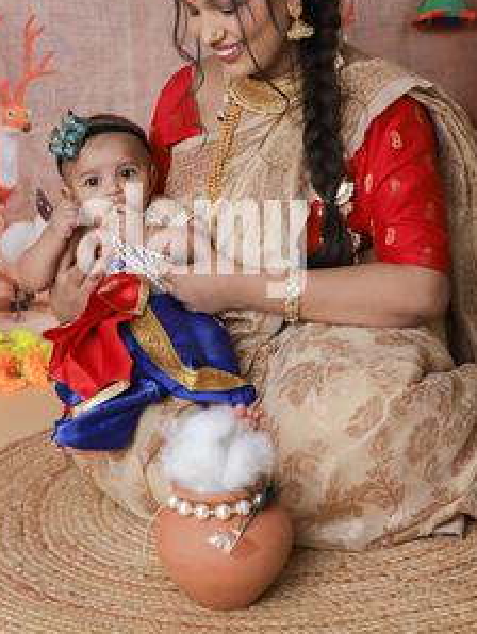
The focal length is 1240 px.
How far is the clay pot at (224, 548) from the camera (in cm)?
238.9
